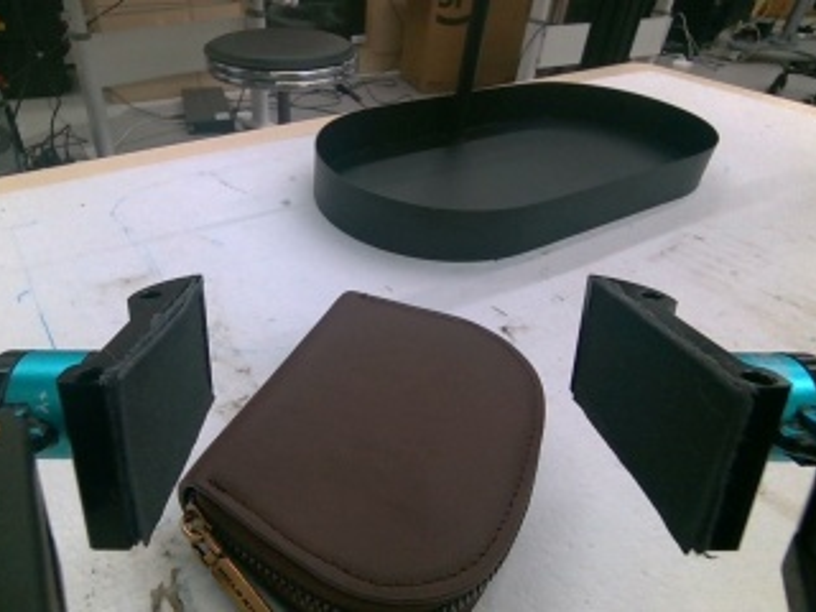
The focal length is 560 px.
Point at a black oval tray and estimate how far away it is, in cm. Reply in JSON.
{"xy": [564, 156], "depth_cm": 41.0}
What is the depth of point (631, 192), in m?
0.325
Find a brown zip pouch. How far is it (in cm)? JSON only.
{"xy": [358, 490], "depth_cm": 14.6}
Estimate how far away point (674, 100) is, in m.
0.539
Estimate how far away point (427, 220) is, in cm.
27.7
